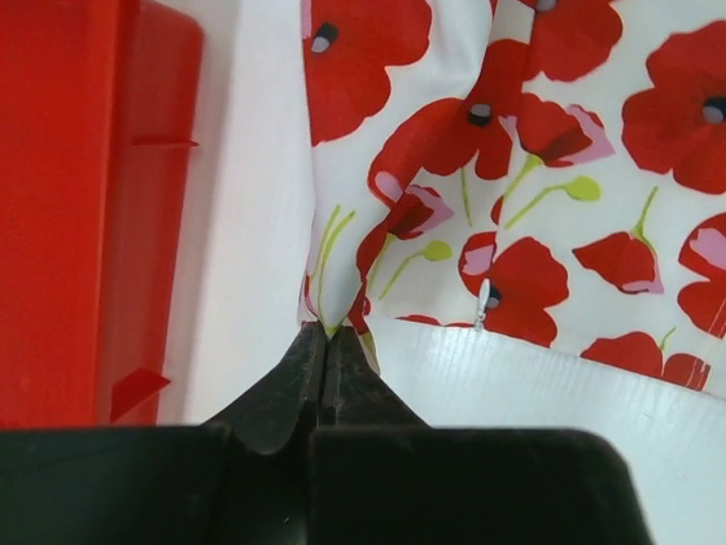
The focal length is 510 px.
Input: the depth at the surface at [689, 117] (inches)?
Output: ~7.5 in
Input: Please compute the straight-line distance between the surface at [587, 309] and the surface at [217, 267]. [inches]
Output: ~7.5 in
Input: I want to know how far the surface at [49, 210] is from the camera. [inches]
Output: ~12.4 in
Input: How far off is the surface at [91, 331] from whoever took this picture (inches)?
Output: ~9.0 in
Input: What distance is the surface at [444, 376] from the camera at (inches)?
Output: ~10.0 in
